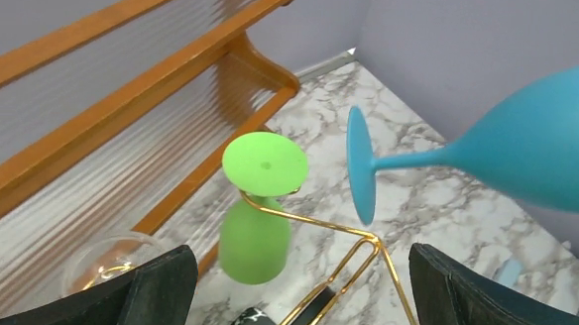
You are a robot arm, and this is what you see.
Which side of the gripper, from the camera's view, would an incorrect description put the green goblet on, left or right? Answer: right
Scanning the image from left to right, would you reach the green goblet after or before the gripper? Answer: before
